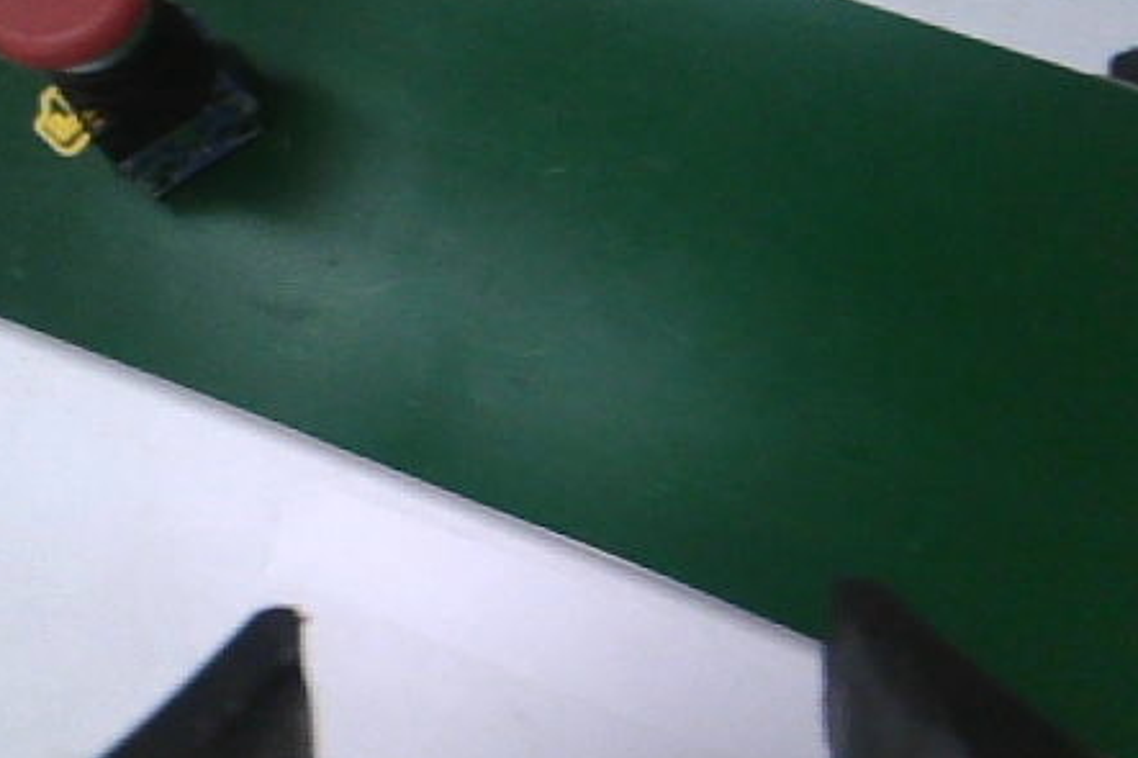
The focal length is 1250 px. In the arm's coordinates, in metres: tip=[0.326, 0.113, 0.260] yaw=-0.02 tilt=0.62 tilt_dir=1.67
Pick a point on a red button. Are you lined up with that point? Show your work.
Red button: at (91, 19)
Where the gripper would land, going straight down: (650, 683)
Error right in the image ≈ -0.093 m
Error up in the image ≈ 0.121 m
Image right, in the arm's axes = (cos(yaw), sin(yaw)) = (cos(-0.02), sin(-0.02)) = (1.000, -0.020)
Image up, in the arm's axes = (-sin(yaw), cos(yaw)) = (0.020, 1.000)
Move = error right × image right + error up × image up = -0.093 × (1.000, -0.020) + 0.121 × (0.020, 1.000) = (-0.091, 0.123) m
Target = tip + move = (0.326, 0.113) + (-0.091, 0.123) = (0.235, 0.236) m
Distance to move = √((-0.091)² + 0.123²) = 0.153 m
Lined up (within 0.02 m)? 0.153 ≥ 0.02, so no
